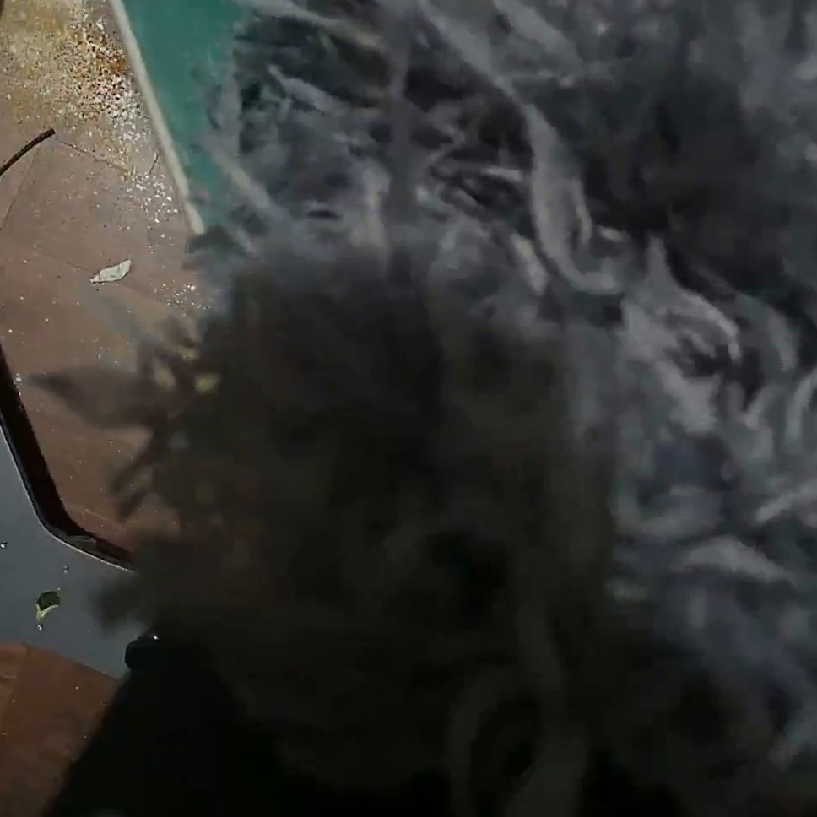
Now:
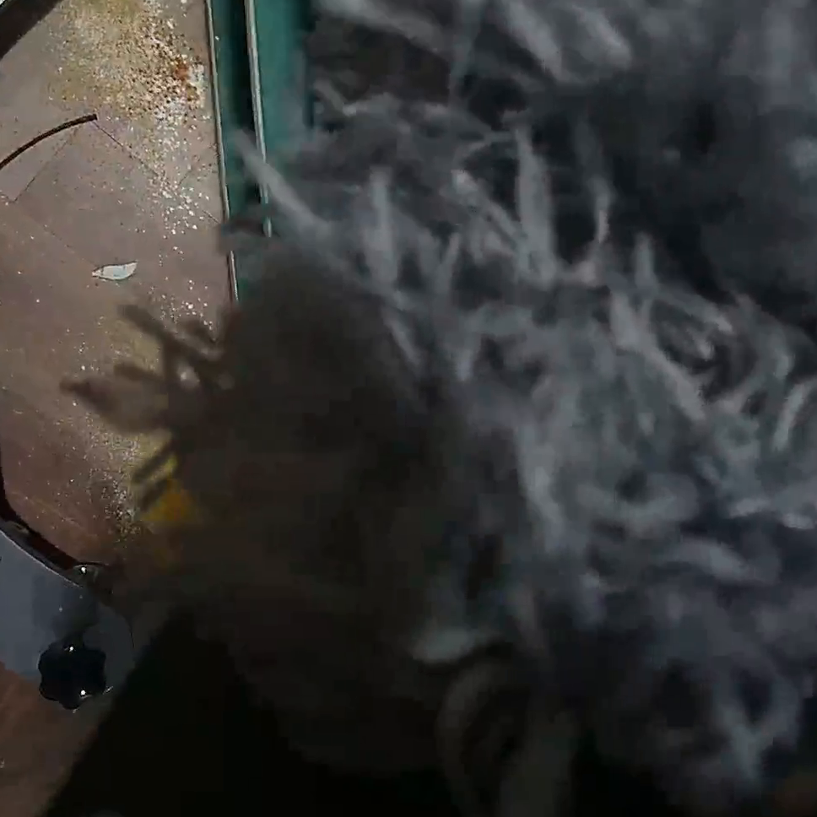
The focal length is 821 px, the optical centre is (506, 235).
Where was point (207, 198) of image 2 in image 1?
[177, 181]
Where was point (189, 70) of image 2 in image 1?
[128, 63]
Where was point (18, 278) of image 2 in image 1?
[23, 304]
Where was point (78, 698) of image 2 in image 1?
hidden
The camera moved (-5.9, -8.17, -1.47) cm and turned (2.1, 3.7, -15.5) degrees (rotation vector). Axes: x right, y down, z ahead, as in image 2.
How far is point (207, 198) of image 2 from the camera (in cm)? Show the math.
Match in image 1: (177, 181)
Lens distortion: small
Corrected for the turn = (177, 181) rotated by (-2.1, -3.7, 15.5) degrees = (139, 115)
Parallax in y = 115 - 198 = -83 px
Pixels from centre = 115 - 235 = -120 px
Depth = (focal length * move down - pixels from centre * move ahead) / parallax = (821 * (-8.17) - (-120) * (-1.47)) / (-83) = (-6707.57 - 176.4) / (-83) = -6883.97 / (-83) = 82.9 cm
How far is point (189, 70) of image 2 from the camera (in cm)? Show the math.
Match in image 1: (128, 63)
Lens distortion: too large to triangulate
Depth ~ 81.8 cm
